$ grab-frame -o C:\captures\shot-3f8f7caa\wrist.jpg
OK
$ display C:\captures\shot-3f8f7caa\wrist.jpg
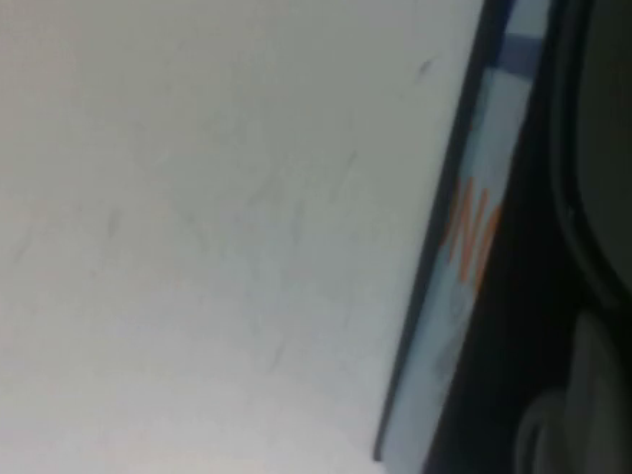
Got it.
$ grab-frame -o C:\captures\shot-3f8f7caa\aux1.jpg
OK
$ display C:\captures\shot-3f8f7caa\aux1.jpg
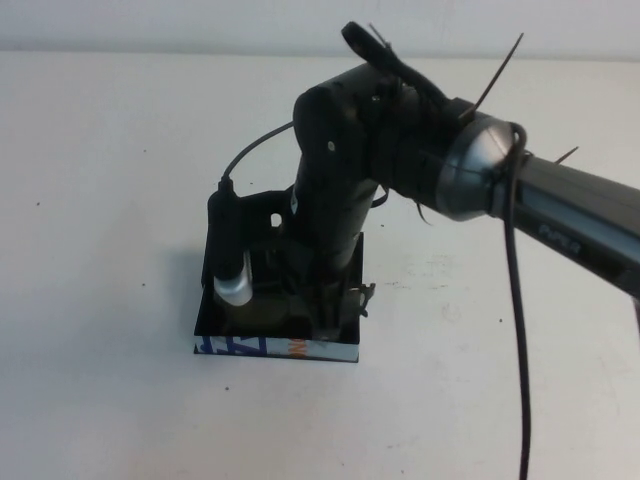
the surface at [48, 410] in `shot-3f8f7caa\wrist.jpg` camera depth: 20.4 cm
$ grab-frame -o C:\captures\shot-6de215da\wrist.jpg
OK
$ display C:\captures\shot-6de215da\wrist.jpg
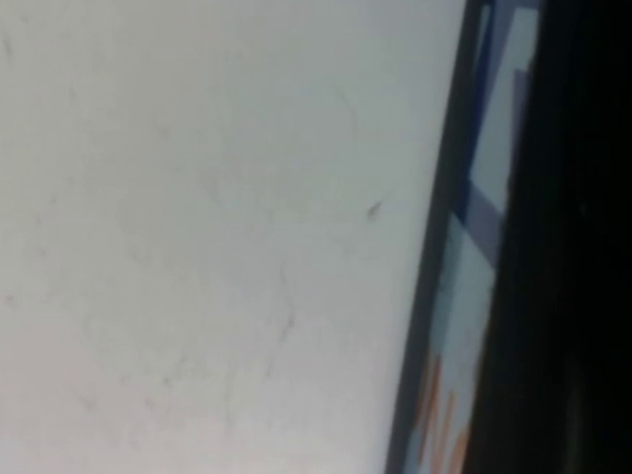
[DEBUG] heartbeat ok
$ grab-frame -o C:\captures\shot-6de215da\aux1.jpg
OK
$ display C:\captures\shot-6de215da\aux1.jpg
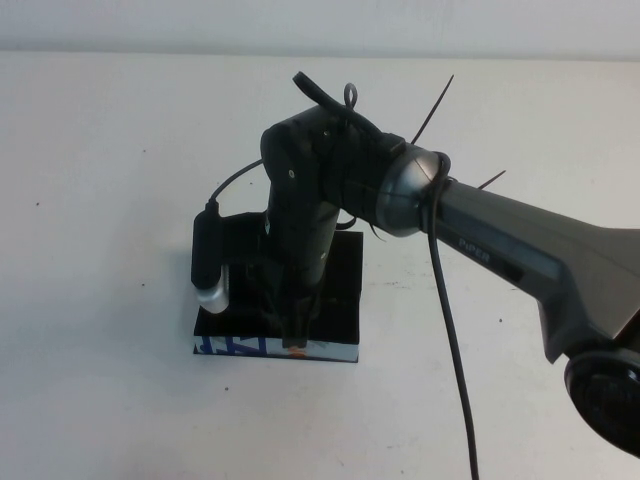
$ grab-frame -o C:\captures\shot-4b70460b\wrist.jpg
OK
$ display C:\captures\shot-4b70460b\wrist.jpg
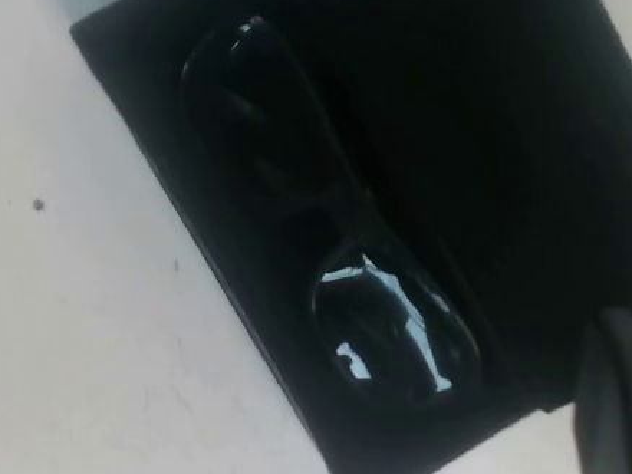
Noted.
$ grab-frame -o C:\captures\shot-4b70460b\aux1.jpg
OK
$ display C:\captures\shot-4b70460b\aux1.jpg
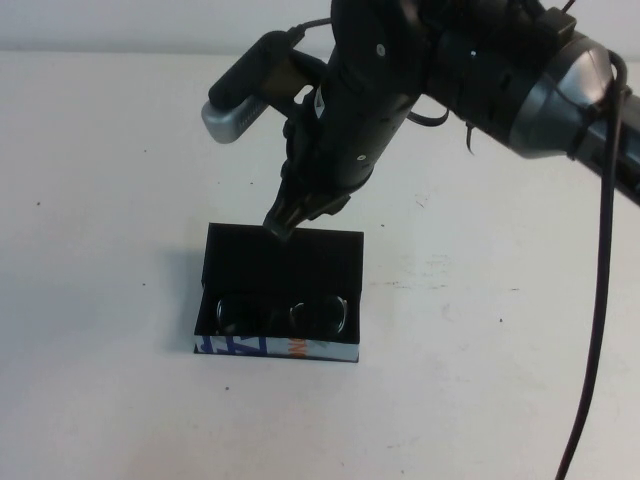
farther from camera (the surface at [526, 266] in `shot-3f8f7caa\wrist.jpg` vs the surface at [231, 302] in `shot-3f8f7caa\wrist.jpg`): the surface at [231, 302] in `shot-3f8f7caa\wrist.jpg`
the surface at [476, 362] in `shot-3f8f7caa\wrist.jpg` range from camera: 17.0 cm
